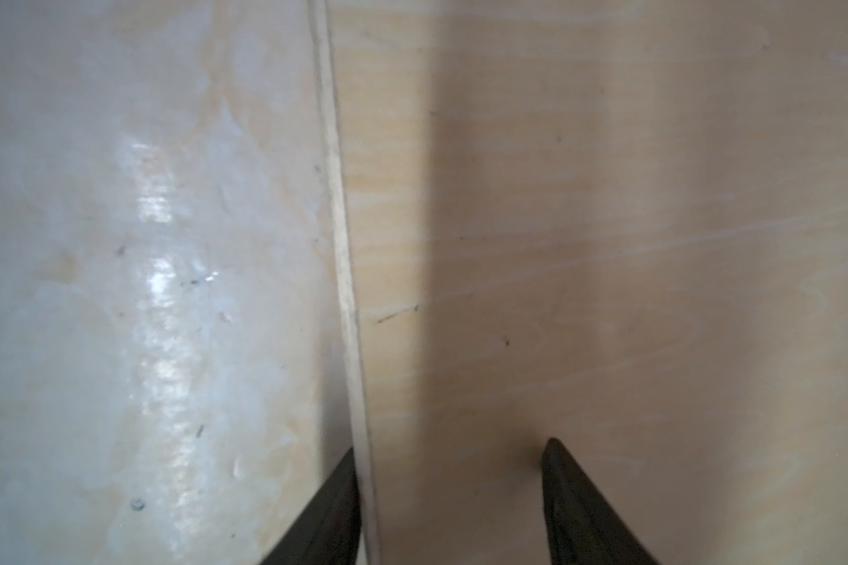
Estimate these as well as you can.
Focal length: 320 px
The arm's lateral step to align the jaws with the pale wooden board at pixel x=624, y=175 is 2 in right.
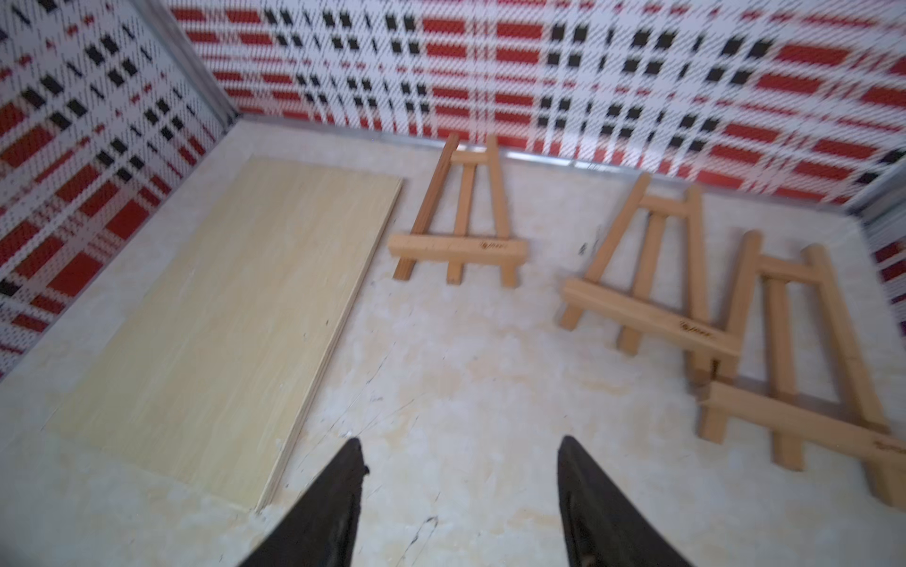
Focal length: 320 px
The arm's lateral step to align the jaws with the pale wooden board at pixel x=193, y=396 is 13 in left.
